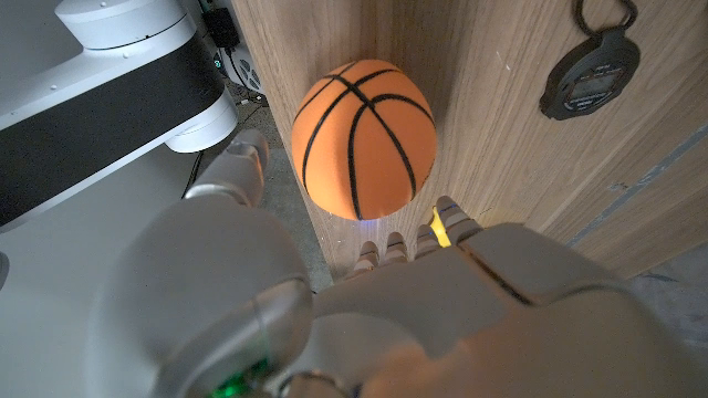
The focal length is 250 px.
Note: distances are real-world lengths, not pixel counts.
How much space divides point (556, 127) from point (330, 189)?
263 millimetres

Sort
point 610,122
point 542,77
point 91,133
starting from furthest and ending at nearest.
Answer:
point 91,133
point 610,122
point 542,77

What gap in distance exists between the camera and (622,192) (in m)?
0.35

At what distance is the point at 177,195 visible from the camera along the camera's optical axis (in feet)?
4.12

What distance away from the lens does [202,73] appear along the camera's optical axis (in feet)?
1.39

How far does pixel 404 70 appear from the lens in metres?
0.22

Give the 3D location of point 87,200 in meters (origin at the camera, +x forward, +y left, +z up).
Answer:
(0.867, 0.916, 0.016)

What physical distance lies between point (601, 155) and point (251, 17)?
40.2cm

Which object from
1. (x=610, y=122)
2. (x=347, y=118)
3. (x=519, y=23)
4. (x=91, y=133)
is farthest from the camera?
(x=91, y=133)

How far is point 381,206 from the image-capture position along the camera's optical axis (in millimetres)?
181

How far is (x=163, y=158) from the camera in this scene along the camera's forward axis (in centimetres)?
117.9

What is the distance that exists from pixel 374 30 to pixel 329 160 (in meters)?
0.11

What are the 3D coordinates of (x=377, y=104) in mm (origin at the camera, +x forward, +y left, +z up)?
(153, -18, 58)

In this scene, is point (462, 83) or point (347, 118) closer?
point (347, 118)

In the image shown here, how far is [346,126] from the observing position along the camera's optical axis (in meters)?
0.15

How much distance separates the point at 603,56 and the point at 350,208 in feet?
0.75

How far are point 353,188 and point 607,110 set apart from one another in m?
0.28

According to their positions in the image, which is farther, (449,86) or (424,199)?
(424,199)

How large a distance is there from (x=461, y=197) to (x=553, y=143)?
0.381 ft

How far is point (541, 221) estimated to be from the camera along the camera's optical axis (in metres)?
0.41

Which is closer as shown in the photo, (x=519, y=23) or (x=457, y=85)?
(x=519, y=23)

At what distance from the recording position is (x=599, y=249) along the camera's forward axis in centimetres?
48.0

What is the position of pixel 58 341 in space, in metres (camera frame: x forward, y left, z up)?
(0.772, 0.908, -0.390)
